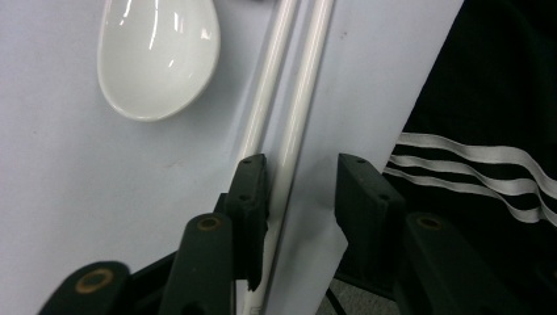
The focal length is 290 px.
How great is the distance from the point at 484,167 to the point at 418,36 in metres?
0.10

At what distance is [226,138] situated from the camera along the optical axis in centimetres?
10.9

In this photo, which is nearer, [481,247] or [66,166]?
[66,166]

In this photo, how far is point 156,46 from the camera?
93 millimetres

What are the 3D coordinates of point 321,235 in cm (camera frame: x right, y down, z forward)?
(1.7, 3.1, 11.3)

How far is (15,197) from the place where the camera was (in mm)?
113

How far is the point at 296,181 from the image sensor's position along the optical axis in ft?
0.36

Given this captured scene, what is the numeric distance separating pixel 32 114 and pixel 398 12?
14.4 cm

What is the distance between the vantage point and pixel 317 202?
11.2 cm

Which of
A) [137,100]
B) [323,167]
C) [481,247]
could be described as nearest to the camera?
[137,100]

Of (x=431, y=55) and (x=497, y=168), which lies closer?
(x=431, y=55)

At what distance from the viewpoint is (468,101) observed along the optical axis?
0.500 feet

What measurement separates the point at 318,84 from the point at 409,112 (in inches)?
1.42

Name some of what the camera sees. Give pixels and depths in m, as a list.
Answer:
- white ceramic spoon (158, 59): 0.092 m

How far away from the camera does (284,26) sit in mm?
104

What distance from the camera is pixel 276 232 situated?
0.11 metres

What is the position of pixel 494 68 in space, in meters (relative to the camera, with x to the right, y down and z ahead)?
(0.111, -0.046, 0.145)

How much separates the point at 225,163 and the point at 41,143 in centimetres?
7.2
